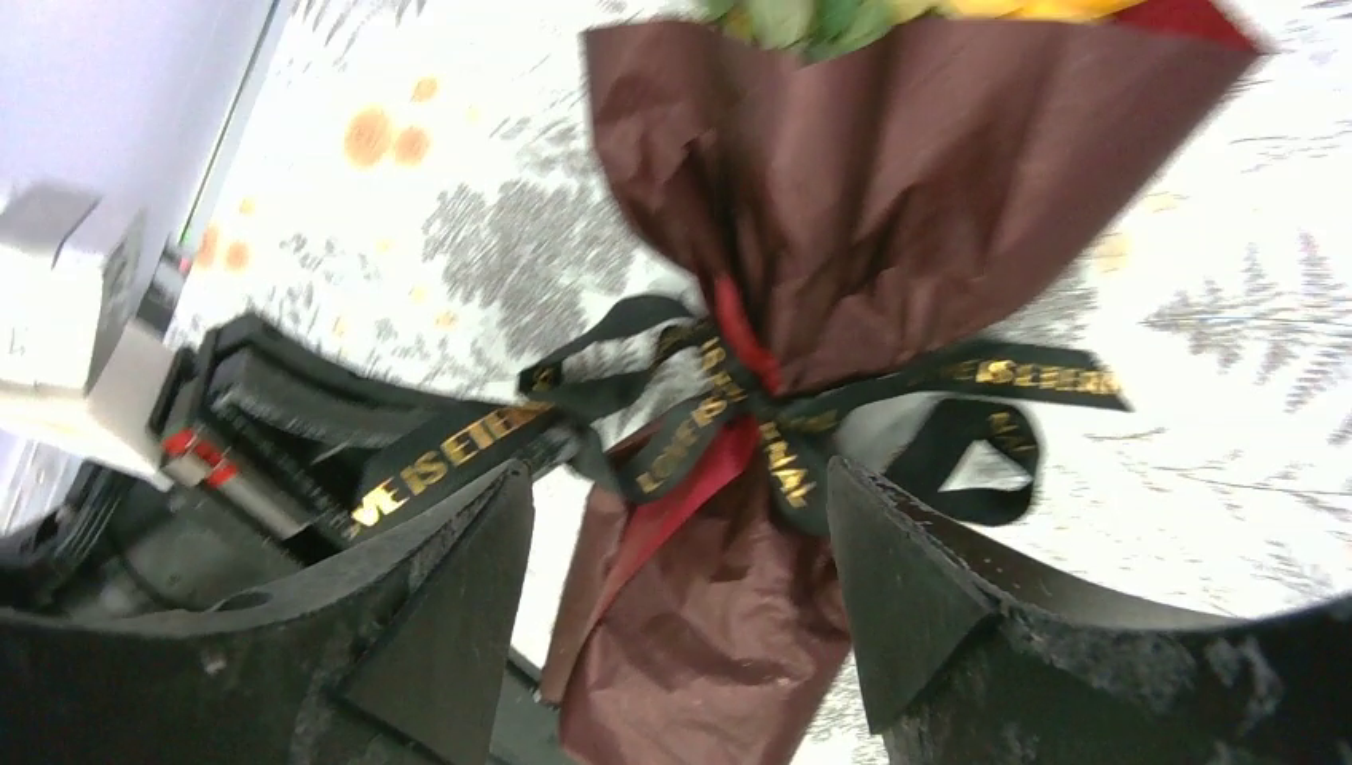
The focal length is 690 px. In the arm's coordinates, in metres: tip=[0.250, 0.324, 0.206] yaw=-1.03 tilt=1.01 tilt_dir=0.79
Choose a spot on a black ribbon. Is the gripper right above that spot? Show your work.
Black ribbon: pixel (997, 370)
Spot straight below the gripper: (803, 464)
Gap right in the picture ~ 0.073 m
Gap up in the picture ~ 0.039 m
Picture right, in the arm's axes = (cos(yaw), sin(yaw)) = (cos(-1.03), sin(-1.03)) = (0.515, -0.857)
Picture up, in the arm's axes = (-sin(yaw), cos(yaw)) = (0.857, 0.515)
Move = gap right * picture right + gap up * picture up = 0.073 * (0.515, -0.857) + 0.039 * (0.857, 0.515) = (0.071, -0.042) m
Target = tip + move = (0.250, 0.324) + (0.071, -0.042) = (0.321, 0.282) m
Distance to move = sqrt(0.071**2 + (-0.042)**2) = 0.082 m
Lined up (within 0.02 m)? 0.082 >= 0.02, so no
